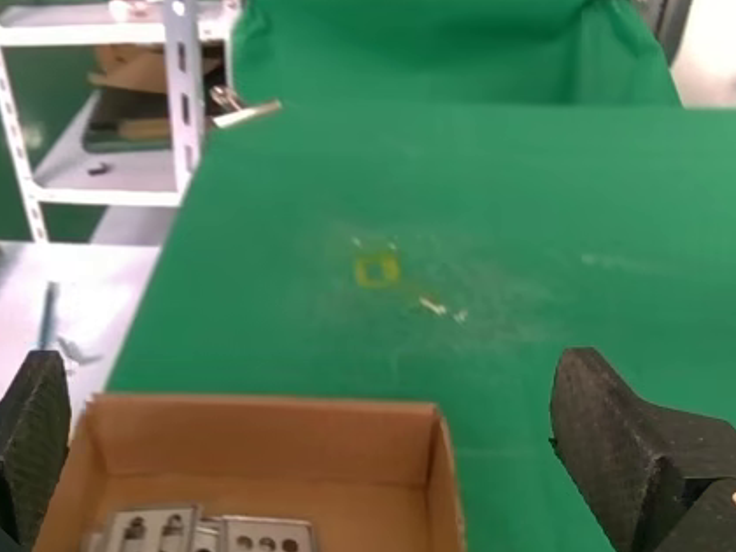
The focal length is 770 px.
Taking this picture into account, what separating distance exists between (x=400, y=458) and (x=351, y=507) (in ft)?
0.115

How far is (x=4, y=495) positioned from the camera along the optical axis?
110mm

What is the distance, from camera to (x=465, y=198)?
63.6cm

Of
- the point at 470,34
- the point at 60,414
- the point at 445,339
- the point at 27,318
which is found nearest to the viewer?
the point at 60,414

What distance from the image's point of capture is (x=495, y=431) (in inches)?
17.16

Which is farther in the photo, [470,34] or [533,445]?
[470,34]

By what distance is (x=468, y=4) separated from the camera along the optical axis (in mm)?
1186

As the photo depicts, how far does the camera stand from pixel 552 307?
528 millimetres

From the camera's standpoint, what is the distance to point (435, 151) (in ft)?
2.297

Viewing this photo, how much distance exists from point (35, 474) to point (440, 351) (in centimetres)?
37.8

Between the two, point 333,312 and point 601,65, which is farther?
point 601,65

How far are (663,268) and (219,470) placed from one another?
35.2cm

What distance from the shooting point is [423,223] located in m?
0.604

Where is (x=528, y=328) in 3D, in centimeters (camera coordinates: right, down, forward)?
(10.1, 3.5, 50.9)

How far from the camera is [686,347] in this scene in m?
0.504

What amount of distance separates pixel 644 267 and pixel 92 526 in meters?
0.412

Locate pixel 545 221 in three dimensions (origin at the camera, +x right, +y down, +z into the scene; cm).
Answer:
(13.3, -4.0, 61.2)

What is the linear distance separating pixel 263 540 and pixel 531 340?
22.8cm

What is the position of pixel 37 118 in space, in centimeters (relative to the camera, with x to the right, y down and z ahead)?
(-111.0, -53.3, 246.3)

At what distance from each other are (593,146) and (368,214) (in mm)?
235

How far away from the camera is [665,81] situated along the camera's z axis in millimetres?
1237

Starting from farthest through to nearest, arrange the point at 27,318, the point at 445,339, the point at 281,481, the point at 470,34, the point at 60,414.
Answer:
the point at 470,34 → the point at 27,318 → the point at 445,339 → the point at 281,481 → the point at 60,414

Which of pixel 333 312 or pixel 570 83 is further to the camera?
pixel 570 83
